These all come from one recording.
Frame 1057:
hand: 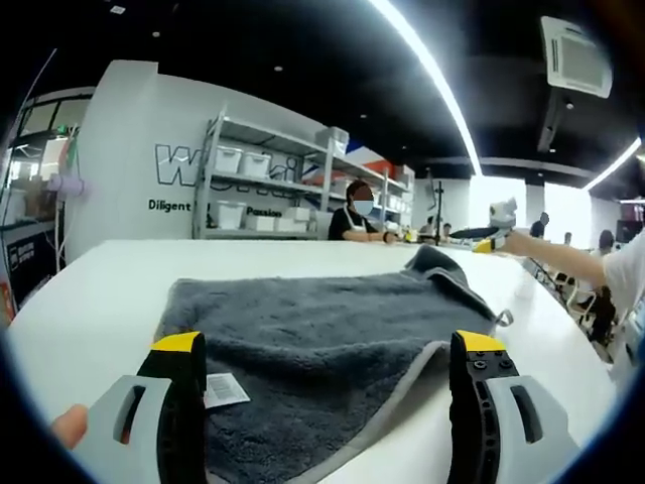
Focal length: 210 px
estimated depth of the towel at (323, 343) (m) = 0.19
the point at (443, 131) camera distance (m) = 3.39
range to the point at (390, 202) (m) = 4.14
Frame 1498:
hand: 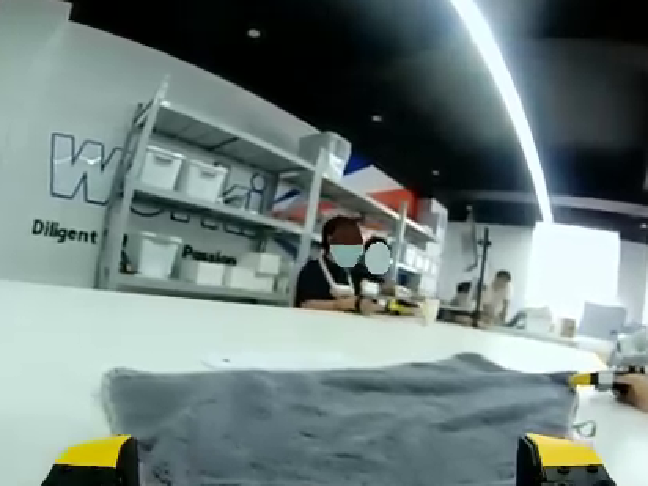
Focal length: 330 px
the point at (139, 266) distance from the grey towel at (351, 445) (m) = 2.16
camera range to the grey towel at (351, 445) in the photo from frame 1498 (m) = 0.21
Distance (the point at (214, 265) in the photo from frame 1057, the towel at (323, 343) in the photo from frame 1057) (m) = 0.37
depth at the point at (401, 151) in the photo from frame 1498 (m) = 4.36
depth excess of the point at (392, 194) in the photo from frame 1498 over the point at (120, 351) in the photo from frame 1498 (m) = 4.94
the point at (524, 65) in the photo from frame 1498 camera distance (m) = 2.22
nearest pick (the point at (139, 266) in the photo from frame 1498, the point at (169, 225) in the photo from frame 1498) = point at (139, 266) in the photo from frame 1498
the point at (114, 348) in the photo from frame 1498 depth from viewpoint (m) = 0.34
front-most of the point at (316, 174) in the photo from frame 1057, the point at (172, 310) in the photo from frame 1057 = point at (172, 310) in the photo from frame 1057
